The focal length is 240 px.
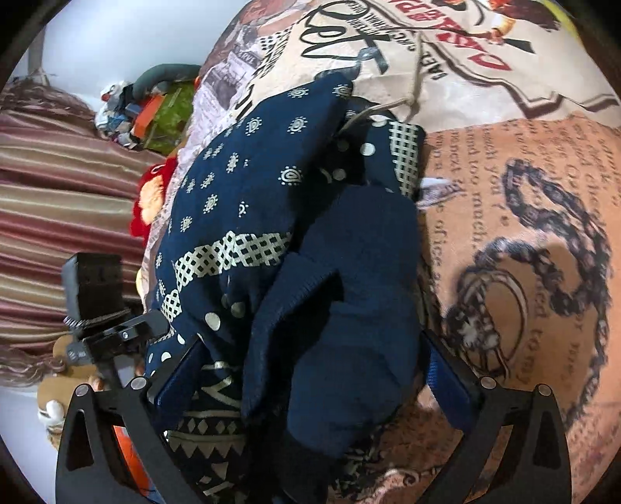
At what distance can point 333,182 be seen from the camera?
0.379ft

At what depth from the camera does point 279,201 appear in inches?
3.94

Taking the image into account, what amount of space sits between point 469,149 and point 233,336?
0.158 m

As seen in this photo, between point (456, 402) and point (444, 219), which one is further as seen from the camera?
point (444, 219)

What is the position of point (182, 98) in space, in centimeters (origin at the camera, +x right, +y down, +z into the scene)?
(-85.9, -107.0, 112.2)

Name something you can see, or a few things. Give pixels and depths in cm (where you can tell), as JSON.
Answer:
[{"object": "garment", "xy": [248, 186], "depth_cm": 10.3}, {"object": "bedspread", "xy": [524, 233]}, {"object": "red soft toy", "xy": [151, 202], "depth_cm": 55.7}]

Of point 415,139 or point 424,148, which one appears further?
point 424,148

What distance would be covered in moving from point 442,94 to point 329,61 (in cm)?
10.3

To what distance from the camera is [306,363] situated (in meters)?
0.088

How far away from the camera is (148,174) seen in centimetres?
57.1

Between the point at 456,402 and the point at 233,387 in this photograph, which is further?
the point at 233,387

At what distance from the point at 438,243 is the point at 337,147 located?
74mm

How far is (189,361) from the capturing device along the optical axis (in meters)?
0.084

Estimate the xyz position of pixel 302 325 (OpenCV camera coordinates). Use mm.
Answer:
(-4, 26, 95)

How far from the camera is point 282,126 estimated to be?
4.03 inches

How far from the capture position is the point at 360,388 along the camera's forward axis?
0.257ft

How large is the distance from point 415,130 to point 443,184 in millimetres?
33

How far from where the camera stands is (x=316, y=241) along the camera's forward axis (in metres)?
0.105
